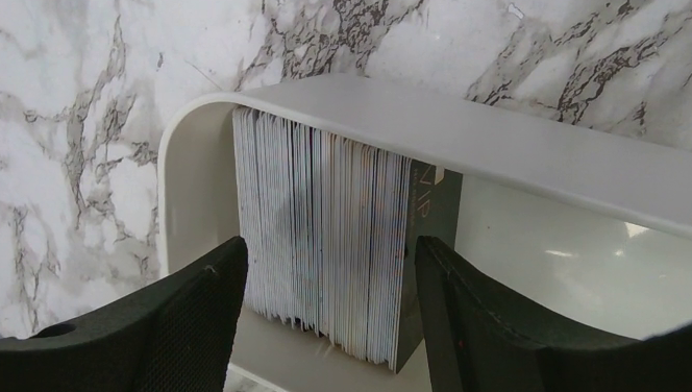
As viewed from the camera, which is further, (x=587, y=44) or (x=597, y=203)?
(x=587, y=44)

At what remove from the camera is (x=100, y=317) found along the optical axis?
83mm

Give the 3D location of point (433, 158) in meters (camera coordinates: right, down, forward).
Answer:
(0.021, -0.009, 0.107)

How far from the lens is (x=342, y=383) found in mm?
164

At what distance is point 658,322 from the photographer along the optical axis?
174 mm

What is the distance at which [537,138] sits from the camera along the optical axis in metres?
0.14

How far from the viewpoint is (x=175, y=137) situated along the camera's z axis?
14.4cm

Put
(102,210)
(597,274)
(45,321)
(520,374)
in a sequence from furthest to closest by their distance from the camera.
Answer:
(45,321) > (102,210) > (597,274) > (520,374)

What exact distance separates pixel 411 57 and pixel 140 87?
15.5 centimetres

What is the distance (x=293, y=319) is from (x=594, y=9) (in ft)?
0.51

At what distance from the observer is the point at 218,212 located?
17.5 centimetres

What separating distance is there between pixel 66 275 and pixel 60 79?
155 millimetres

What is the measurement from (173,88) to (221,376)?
0.558ft

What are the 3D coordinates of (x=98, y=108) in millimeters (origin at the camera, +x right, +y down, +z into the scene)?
(-147, -52, 269)

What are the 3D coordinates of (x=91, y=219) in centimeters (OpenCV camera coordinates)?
(-17.3, 1.6, 30.8)

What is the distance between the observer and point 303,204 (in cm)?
15.6

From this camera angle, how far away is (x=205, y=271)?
0.11 meters

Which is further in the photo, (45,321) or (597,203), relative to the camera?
(45,321)

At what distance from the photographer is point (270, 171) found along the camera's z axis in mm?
158

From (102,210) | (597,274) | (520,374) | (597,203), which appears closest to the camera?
(520,374)

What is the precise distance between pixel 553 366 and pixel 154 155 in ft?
0.83

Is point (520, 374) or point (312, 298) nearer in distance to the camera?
point (520, 374)

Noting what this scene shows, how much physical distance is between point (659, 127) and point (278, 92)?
0.13 m
